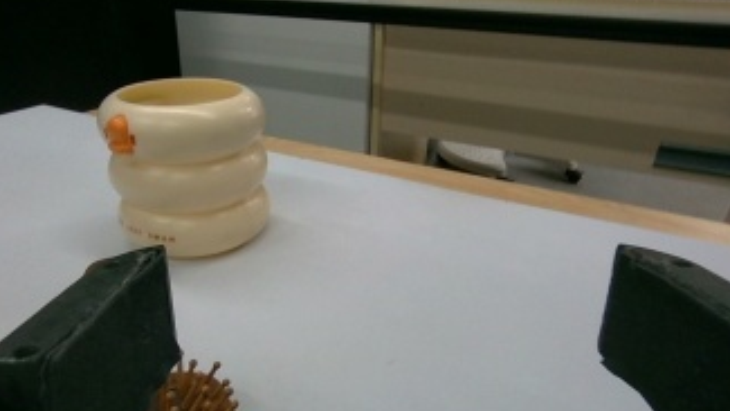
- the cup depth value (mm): 289
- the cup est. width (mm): 96
